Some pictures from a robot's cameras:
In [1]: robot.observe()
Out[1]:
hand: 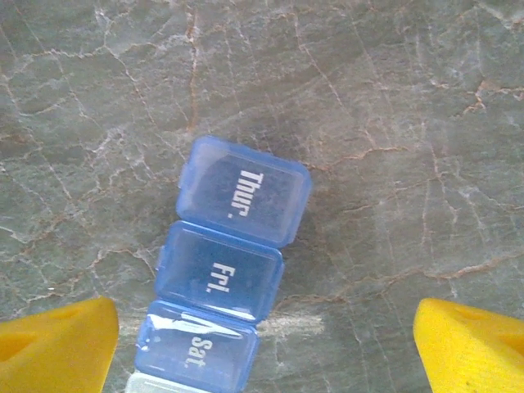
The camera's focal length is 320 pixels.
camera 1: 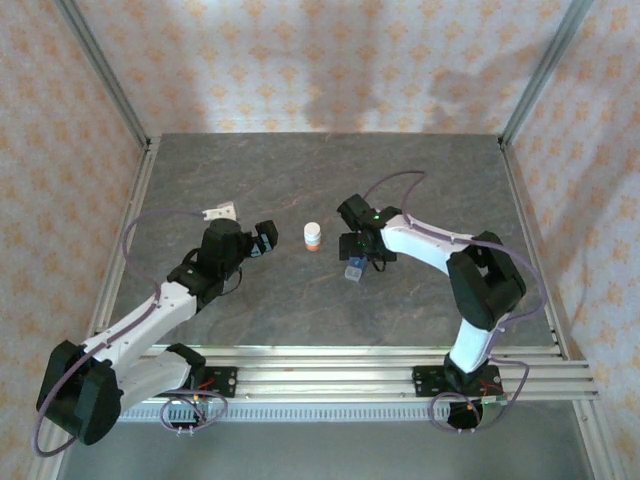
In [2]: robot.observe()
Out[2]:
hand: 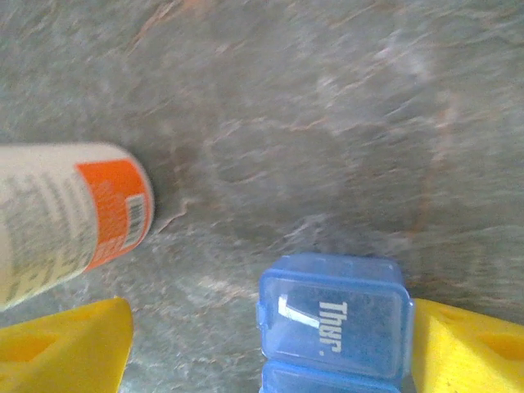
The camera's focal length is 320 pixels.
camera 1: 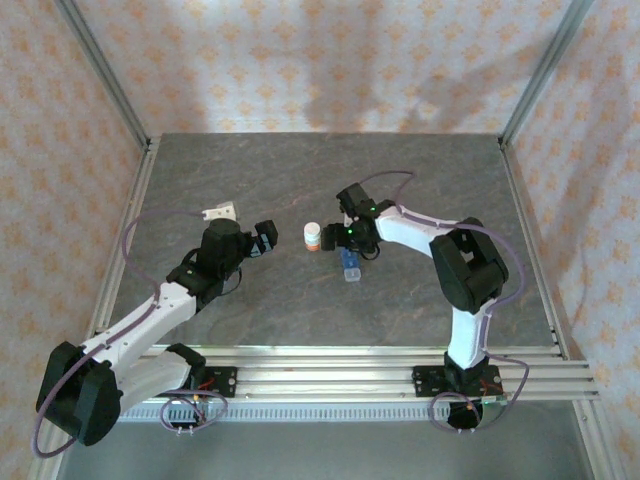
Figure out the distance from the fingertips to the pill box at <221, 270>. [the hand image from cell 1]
2cm
